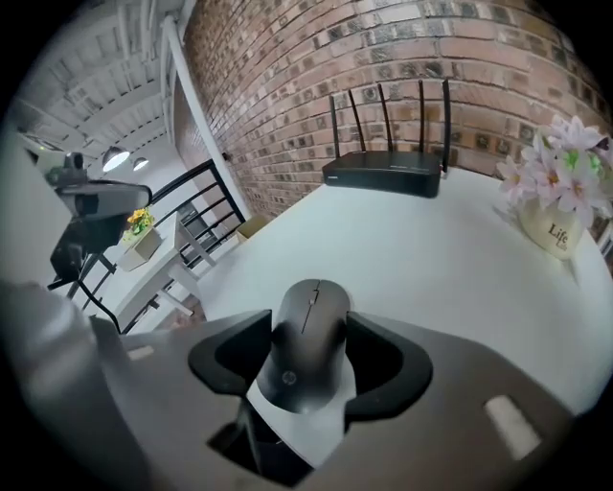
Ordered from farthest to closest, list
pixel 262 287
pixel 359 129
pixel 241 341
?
pixel 359 129 > pixel 262 287 > pixel 241 341

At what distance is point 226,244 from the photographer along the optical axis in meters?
1.531

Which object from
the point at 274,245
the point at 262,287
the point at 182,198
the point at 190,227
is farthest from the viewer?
the point at 190,227

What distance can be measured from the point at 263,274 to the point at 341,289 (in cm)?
10.5

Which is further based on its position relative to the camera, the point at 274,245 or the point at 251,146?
the point at 251,146

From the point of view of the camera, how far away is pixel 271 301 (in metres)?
0.151

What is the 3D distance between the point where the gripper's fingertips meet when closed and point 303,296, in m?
0.015

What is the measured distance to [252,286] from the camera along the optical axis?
173 millimetres

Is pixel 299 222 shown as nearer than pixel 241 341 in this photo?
No

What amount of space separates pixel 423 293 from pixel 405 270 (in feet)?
0.100

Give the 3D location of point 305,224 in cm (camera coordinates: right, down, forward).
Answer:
(-0.9, -2.7, 24.3)

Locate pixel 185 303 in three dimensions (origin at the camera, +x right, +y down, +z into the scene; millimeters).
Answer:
(-1290, 645, 1146)

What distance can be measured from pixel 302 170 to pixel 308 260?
67.7 cm

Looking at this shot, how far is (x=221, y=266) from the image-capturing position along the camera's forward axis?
0.217 m

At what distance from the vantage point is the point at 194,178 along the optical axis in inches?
44.85

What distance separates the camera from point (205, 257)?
43.31 inches

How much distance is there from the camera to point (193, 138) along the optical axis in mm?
1432

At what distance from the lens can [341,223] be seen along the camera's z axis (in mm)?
221

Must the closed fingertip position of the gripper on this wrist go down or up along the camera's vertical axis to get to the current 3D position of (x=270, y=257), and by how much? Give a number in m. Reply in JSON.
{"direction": "up", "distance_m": 0.029}

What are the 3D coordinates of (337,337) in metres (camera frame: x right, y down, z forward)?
(0.022, 0.078, 0.104)

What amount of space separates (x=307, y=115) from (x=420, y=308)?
2.309 ft

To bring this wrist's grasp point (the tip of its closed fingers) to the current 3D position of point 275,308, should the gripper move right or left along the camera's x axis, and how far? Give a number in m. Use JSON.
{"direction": "left", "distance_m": 0.030}

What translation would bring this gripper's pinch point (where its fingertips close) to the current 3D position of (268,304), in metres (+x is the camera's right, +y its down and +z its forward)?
(-0.039, 0.017, 0.042)

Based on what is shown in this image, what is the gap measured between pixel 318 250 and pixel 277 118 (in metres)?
0.759

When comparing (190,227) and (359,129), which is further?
(190,227)

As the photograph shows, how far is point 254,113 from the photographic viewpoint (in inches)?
25.40

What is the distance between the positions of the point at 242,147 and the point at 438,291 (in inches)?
51.57
